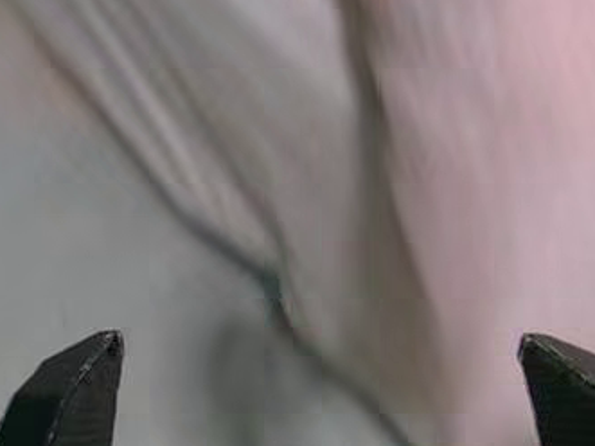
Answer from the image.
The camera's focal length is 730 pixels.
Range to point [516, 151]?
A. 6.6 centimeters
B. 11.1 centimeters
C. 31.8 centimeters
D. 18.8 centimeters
D
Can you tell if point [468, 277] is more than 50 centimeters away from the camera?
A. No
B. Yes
A
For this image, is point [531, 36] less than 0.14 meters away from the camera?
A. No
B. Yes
A
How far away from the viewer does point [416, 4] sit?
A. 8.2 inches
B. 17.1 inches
A
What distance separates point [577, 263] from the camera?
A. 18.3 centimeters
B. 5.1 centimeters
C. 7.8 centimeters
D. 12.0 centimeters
A
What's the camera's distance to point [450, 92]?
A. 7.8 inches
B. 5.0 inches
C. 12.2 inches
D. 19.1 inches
A
